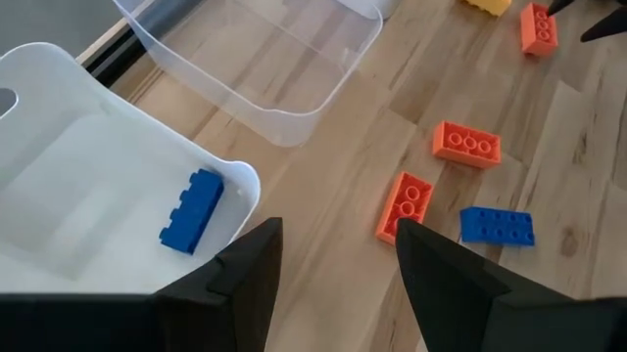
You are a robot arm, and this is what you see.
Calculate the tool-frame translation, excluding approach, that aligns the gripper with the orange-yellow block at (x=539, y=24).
The alignment correction needed for the orange-yellow block at (x=539, y=24) in the gripper's own frame is 26.9 cm right and 10.3 cm up.
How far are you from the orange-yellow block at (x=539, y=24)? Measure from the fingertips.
From the end effector fingertips to the orange-yellow block at (x=539, y=24) it is 44.6 cm.
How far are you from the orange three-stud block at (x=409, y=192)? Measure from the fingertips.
From the end effector fingertips to the orange three-stud block at (x=409, y=192) it is 20.4 cm.
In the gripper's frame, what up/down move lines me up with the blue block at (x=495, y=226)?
In the end effector's frame, the vertical correction needed to align with the blue block at (x=495, y=226) is 8.6 cm down.
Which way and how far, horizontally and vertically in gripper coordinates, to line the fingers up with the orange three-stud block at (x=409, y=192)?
To line the gripper up with the orange three-stud block at (x=409, y=192) in its own frame, it should move 7.7 cm right and 5.8 cm down.
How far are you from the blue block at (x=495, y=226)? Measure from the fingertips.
From the end effector fingertips to the blue block at (x=495, y=226) it is 24.3 cm.
